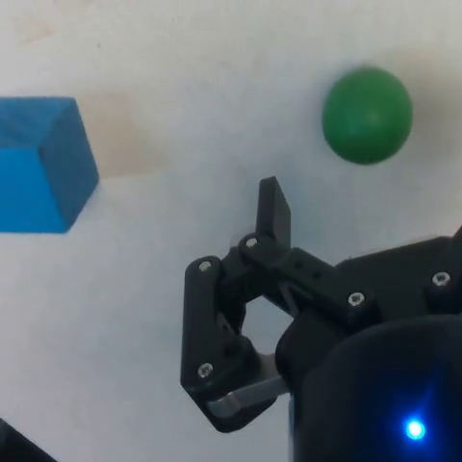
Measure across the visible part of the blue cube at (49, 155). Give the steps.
Real size ~ 6.8 cm
Edge pixels: (49, 97), (49, 232)
Size in pixels = 232 - 97 = 135 px
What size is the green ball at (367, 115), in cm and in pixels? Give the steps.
Real size ~ 4.2 cm
Edge pixels: (367, 67), (367, 164)
Size in pixels = 164 - 67 = 97 px
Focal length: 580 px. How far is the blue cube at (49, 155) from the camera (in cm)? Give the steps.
Depth = focal length * real size / size in pixels = 580 * 6.8 / 135 = 29.2 cm
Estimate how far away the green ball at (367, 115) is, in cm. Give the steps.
Depth = focal length * real size / size in pixels = 580 * 4.2 / 97 = 25.1 cm
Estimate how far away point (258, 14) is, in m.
0.270
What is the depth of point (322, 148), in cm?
31.3
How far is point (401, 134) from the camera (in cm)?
25.8
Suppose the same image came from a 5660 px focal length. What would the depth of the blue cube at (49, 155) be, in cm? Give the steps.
Depth = focal length * real size / size in pixels = 5660 * 6.8 / 135 = 285.1 cm
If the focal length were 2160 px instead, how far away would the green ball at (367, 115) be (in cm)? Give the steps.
Depth = focal length * real size / size in pixels = 2160 * 4.2 / 97 = 93.5 cm
